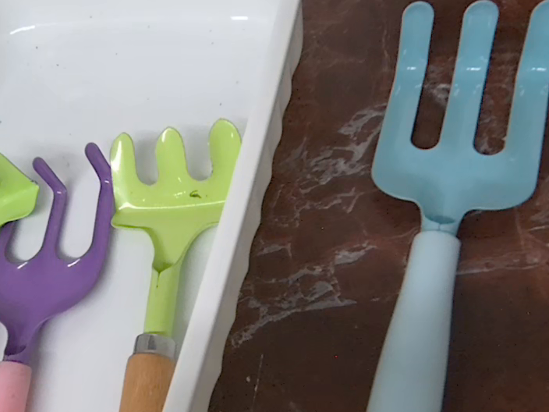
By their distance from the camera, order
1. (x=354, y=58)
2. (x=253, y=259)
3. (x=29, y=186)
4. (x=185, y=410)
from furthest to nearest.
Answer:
1. (x=354, y=58)
2. (x=29, y=186)
3. (x=253, y=259)
4. (x=185, y=410)

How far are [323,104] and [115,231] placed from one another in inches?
4.91

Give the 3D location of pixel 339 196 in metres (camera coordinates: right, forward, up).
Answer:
(0.029, 0.262, 0.003)

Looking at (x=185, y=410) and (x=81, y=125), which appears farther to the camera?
(x=81, y=125)

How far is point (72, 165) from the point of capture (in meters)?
0.298

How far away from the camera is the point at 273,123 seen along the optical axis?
0.690 feet

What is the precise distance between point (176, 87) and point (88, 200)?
8.0cm

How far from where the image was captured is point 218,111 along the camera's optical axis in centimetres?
29.5

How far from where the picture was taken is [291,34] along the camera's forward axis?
0.711 feet

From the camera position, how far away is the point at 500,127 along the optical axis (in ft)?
0.871

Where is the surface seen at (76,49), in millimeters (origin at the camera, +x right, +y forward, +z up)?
(-132, 344, 95)

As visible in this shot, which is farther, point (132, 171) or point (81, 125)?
point (81, 125)

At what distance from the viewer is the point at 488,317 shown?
224 mm

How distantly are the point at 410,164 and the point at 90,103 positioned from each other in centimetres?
18.9

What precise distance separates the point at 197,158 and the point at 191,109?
0.105 ft

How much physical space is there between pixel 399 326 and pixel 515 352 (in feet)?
0.151

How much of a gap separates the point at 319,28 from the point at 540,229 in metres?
0.154

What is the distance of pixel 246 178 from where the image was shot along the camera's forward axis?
0.610ft

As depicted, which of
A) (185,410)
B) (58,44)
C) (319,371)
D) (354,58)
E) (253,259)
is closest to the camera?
(185,410)

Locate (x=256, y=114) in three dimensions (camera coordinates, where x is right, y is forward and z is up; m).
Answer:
(-0.008, 0.199, 0.030)

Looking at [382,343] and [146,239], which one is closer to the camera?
[382,343]

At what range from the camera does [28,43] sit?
1.156ft

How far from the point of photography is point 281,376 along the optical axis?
22.3 centimetres
